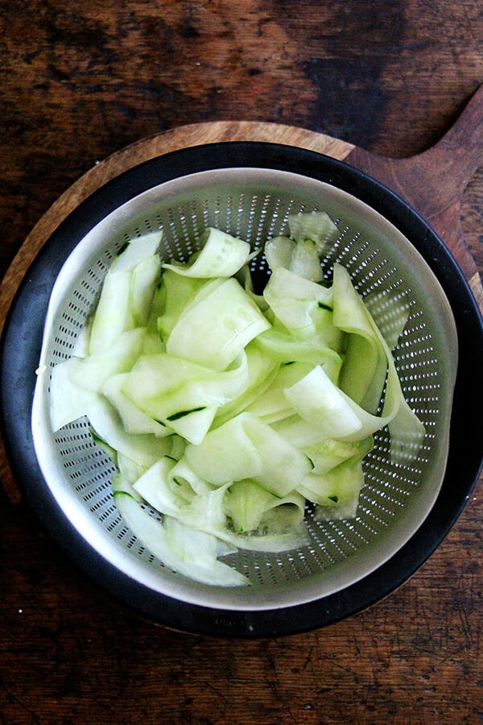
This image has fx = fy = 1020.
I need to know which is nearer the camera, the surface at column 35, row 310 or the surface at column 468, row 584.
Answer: surface at column 35, row 310
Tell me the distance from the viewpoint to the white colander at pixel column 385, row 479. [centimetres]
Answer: 57.6
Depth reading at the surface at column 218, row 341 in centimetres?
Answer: 54.5
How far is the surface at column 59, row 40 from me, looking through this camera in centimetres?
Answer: 60.4
